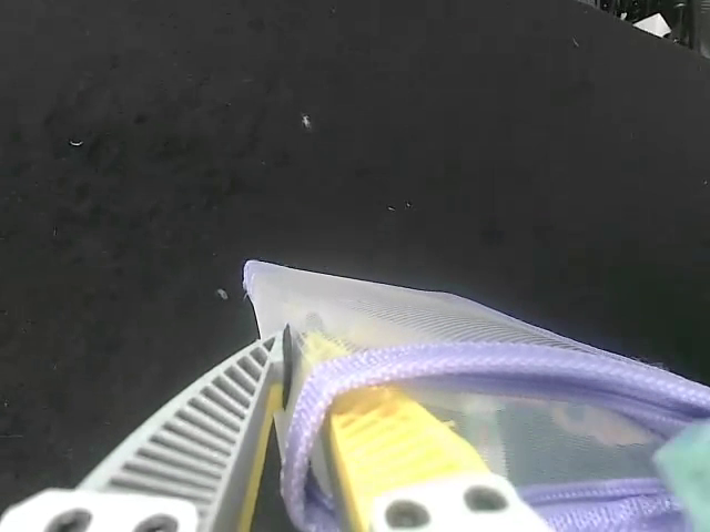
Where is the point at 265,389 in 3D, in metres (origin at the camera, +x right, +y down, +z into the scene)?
(-0.016, 0.028, 0.107)

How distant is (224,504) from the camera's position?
0.080 meters

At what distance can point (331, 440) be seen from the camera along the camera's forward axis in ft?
0.310

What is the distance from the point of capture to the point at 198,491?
0.259ft

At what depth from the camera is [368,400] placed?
0.329 feet

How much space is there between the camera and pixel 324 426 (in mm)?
99

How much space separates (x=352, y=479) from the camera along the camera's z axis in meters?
0.080

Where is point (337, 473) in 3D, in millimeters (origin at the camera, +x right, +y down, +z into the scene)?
(-1, 38, 90)

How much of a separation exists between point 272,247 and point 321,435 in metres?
0.162

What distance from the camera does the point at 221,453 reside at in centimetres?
8.6

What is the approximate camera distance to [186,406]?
0.096m

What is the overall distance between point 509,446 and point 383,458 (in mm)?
82

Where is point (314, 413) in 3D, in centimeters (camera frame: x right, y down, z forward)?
(-0.5, 3.0, 9.8)

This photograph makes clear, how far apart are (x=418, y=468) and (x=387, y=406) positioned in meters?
0.018

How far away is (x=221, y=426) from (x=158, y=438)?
0.035 ft

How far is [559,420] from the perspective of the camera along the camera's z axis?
151 millimetres

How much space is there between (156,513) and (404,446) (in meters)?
0.040
